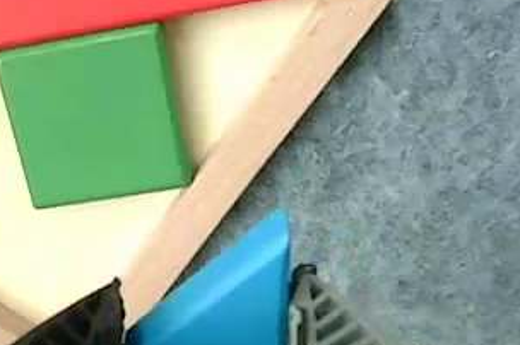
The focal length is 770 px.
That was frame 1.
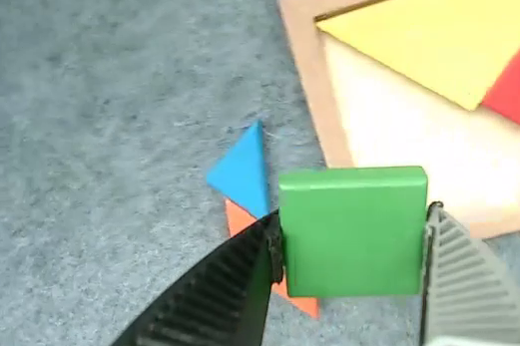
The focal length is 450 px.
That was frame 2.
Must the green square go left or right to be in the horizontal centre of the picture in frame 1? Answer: right
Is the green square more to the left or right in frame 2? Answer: right
